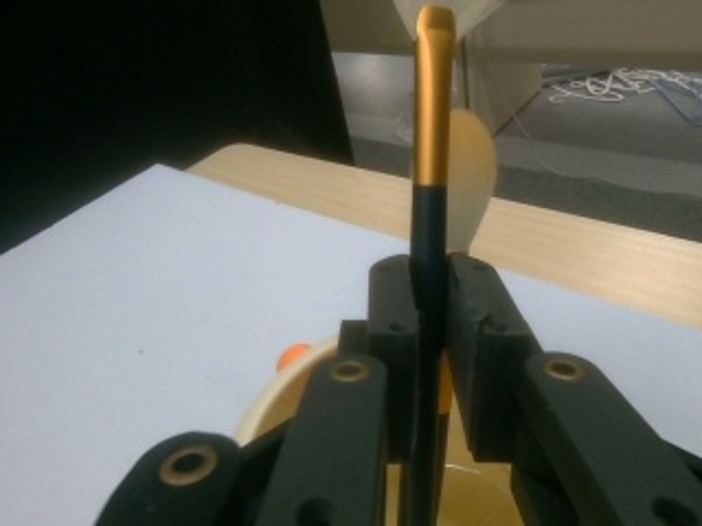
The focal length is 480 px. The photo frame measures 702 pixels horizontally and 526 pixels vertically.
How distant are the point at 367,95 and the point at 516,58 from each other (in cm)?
91.4

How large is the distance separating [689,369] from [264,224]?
0.301m

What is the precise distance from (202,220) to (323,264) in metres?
0.138

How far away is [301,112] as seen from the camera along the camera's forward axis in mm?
1304

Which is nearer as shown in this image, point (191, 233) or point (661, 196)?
point (191, 233)

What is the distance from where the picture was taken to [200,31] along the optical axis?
1058 millimetres

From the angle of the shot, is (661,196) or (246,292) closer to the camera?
(246,292)

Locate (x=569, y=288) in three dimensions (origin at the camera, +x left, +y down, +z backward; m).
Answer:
(-0.140, 0.016, -0.296)

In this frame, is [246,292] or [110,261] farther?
[110,261]

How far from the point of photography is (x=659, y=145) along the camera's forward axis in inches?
57.79

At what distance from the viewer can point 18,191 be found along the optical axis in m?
0.799

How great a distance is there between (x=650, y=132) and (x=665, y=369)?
1.643 meters

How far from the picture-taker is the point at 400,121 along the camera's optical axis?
1891 mm

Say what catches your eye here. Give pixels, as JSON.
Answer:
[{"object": "pale wooden spoon", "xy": [468, 178]}]

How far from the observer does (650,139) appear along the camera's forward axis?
4.934 ft

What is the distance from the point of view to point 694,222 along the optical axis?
1194mm

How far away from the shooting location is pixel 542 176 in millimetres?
1463

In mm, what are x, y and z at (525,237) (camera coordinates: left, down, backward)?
(-128, -18, -341)
